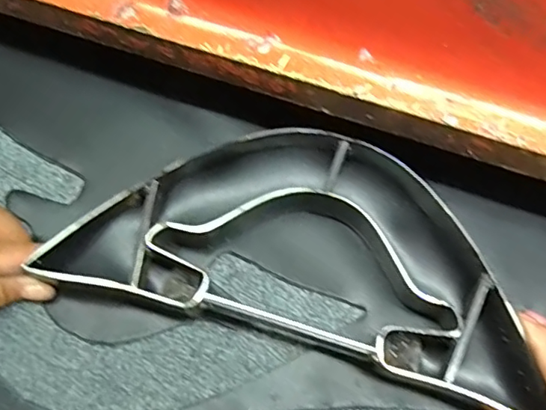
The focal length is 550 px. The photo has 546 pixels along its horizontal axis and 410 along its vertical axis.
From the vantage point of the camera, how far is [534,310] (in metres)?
0.30

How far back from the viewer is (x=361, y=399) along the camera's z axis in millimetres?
289

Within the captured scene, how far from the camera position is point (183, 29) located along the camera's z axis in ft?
0.99

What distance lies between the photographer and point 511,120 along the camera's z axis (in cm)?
27.4

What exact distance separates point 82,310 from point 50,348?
0.98 inches

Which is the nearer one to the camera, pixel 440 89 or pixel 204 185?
pixel 440 89

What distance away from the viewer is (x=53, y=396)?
295 mm

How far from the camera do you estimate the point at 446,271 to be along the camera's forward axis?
0.30 m

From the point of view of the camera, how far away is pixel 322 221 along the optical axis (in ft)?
1.06

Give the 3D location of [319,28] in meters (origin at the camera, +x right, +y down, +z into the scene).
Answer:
(0.025, -0.092, 0.286)

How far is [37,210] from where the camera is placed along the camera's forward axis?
0.34 meters

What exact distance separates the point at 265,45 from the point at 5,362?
220 millimetres

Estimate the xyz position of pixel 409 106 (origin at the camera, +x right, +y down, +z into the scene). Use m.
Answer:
(0.071, -0.051, 0.281)

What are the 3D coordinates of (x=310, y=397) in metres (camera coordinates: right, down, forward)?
(0.020, 0.101, 0.289)

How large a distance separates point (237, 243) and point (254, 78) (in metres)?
0.10

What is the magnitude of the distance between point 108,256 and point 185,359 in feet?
0.24

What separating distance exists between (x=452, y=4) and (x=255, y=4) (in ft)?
0.33

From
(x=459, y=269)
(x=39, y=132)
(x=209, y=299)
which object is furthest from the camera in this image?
(x=39, y=132)

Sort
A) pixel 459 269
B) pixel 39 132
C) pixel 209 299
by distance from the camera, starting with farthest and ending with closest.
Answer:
pixel 39 132 → pixel 459 269 → pixel 209 299

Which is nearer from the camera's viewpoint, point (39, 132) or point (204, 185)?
point (204, 185)

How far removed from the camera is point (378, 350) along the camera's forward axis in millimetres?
269

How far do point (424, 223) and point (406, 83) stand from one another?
8.6 centimetres
